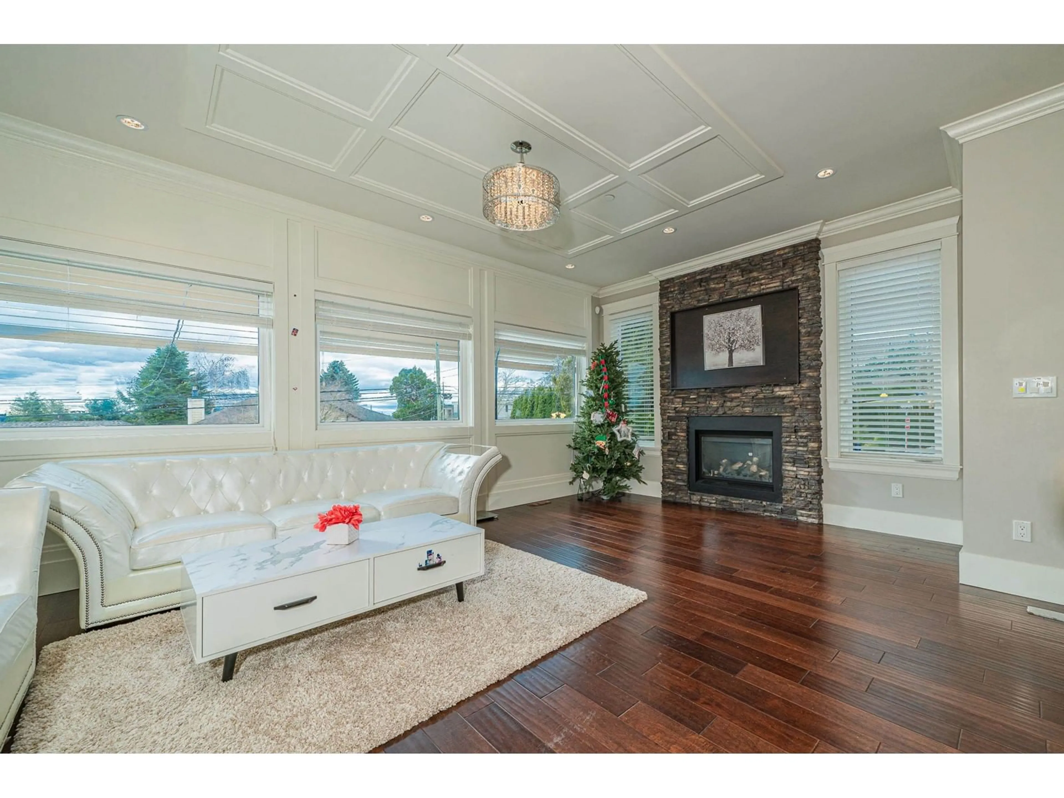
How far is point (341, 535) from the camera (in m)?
2.281
